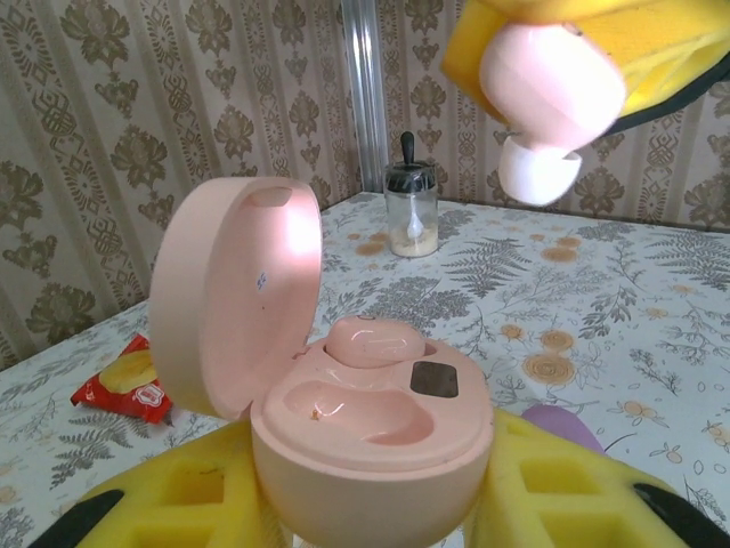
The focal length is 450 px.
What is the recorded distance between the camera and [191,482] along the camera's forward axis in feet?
0.217

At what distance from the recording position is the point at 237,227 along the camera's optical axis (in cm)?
7.7

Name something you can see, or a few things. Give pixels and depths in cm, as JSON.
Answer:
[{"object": "case", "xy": [371, 428], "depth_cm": 7.1}]

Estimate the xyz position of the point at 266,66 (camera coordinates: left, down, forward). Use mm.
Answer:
(149, -301, 640)

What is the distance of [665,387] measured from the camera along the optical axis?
326 millimetres

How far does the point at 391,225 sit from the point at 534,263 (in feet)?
0.582

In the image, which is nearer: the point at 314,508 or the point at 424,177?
the point at 314,508

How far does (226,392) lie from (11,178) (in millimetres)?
498

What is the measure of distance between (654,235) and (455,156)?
337 mm

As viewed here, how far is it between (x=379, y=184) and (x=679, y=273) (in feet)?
1.741

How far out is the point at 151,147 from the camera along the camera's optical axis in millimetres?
530

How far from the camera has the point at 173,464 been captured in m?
0.067

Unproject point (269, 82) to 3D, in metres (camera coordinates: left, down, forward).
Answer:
(0.146, -0.282, 0.651)

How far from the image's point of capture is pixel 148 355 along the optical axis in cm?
38.6

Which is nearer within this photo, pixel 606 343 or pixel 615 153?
pixel 606 343

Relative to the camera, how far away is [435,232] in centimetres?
56.8

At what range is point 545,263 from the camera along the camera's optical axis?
517mm

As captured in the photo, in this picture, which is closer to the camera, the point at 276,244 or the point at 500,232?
the point at 276,244
